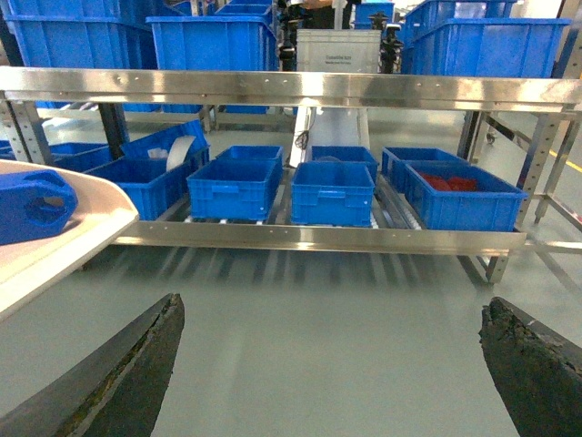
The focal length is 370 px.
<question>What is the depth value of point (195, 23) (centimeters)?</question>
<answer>I'd estimate 107.8cm.</answer>
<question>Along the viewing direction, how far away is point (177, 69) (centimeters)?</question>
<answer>114.8cm, roughly.</answer>
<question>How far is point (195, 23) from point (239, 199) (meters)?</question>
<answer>Looks like 0.631m.</answer>
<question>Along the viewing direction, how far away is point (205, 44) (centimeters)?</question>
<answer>About 111.0cm from the camera.</answer>
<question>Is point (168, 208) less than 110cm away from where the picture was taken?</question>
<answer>nope</answer>
